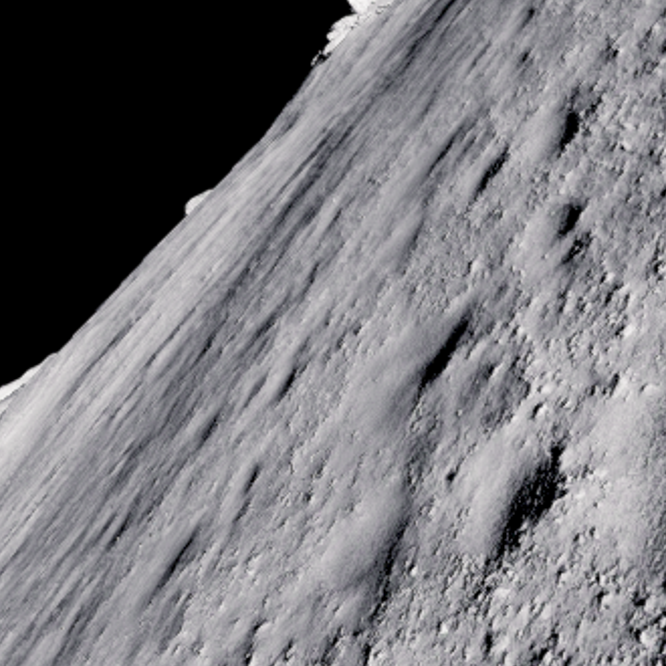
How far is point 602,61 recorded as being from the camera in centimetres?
586

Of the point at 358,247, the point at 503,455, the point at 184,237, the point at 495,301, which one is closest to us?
the point at 503,455

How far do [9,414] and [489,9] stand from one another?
35.3 meters

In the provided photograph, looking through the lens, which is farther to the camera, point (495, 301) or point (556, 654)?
point (495, 301)

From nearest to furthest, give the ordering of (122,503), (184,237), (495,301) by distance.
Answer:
1. (495,301)
2. (122,503)
3. (184,237)

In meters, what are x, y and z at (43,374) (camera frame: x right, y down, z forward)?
(-15.22, 2.52, 38.24)

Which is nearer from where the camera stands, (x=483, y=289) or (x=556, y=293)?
(x=556, y=293)

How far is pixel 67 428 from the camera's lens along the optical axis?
81.3 feet

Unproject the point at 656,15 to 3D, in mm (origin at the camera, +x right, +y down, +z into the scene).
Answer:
(2820, -2738, 5490)

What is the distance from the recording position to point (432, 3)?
24.9m

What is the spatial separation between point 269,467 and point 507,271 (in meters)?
3.20

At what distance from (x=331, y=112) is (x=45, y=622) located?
20.7 m

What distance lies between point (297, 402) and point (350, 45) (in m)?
42.8

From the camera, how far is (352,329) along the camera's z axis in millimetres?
7109

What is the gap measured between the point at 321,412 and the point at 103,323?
31.6m

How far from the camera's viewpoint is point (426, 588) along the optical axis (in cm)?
349

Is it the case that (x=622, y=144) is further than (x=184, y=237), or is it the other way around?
(x=184, y=237)

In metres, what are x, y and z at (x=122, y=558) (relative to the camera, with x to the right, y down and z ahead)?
(-2.76, 3.07, 9.05)

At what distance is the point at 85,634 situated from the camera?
829 cm

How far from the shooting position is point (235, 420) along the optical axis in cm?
863

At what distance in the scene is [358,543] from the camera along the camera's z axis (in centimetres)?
438

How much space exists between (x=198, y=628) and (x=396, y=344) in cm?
304

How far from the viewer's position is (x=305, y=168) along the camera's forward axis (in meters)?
18.5
